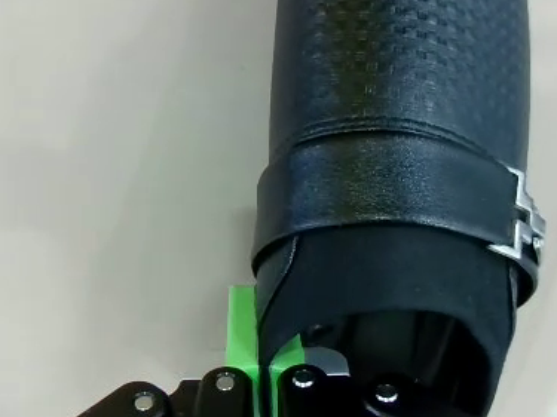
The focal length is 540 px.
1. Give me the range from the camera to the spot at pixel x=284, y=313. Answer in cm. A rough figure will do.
The spot at pixel x=284, y=313 sits about 12 cm away.
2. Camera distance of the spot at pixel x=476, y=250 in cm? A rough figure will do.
The spot at pixel x=476, y=250 sits about 12 cm away.
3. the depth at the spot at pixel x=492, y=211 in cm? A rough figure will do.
Its depth is about 12 cm.
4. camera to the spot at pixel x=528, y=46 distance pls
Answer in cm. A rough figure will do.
The spot at pixel x=528, y=46 sits about 15 cm away.
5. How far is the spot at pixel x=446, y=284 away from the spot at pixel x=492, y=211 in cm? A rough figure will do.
Straight line: 2 cm.
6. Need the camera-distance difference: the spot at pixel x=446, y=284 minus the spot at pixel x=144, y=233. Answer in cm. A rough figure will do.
Close to -10 cm.
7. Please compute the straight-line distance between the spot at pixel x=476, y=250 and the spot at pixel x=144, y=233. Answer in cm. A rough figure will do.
I'd say 14 cm.
